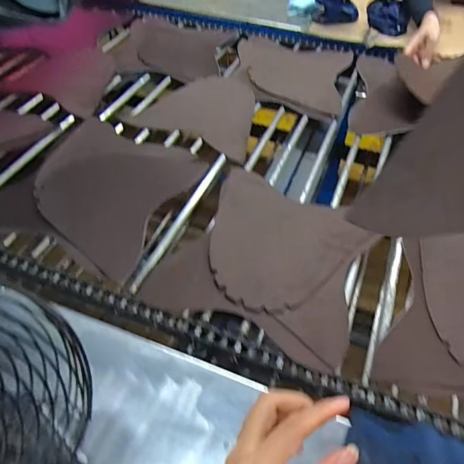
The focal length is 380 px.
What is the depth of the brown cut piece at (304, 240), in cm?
57.5
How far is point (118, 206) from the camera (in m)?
0.65
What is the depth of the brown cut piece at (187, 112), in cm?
81.6
